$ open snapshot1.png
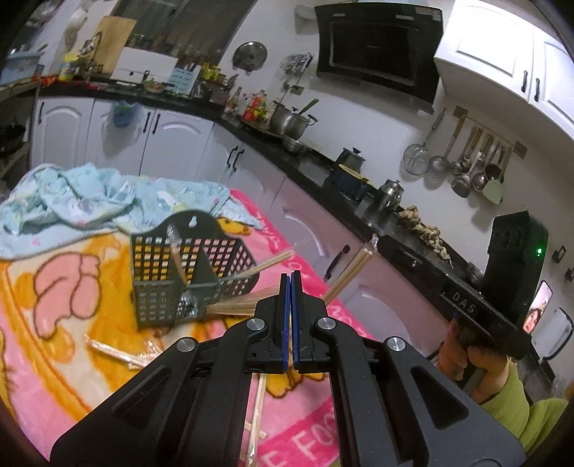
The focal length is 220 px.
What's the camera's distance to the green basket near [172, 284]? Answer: 22.8 centimeters
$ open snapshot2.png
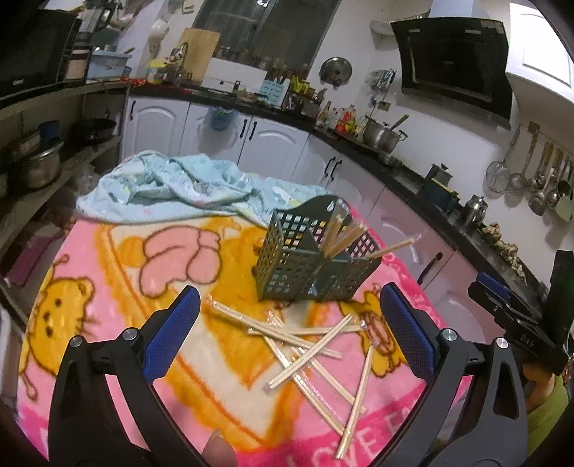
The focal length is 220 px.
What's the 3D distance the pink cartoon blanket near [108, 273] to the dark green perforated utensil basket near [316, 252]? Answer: 31.1 centimeters
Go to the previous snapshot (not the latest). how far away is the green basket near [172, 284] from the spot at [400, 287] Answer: 51.6 centimeters
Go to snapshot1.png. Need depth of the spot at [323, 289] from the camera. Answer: 53.3 centimeters
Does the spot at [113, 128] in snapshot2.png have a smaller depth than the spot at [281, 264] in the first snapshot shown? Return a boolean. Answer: false
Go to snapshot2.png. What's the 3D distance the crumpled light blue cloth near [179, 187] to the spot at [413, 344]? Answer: 48.8 centimeters
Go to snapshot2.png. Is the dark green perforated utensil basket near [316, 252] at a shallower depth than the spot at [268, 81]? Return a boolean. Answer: true
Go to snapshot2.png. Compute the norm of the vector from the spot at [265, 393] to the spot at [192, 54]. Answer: 201.8 centimeters
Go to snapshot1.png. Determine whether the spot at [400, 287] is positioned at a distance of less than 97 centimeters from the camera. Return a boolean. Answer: true
